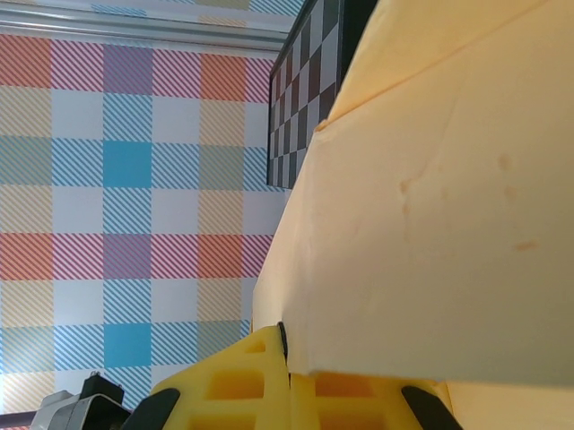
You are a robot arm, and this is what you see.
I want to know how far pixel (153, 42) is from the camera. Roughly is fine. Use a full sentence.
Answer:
The distance between the lens and pixel (153, 42) is 0.65 m.
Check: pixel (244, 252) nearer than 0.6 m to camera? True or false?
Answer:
False
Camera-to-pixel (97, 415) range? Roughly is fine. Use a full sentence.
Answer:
The estimated depth of pixel (97, 415) from the camera is 0.17 m.
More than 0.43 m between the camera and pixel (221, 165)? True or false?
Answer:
True
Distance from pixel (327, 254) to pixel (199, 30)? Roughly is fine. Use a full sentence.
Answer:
The 3D distance between pixel (199, 30) and pixel (327, 254) comes to 0.70 m.
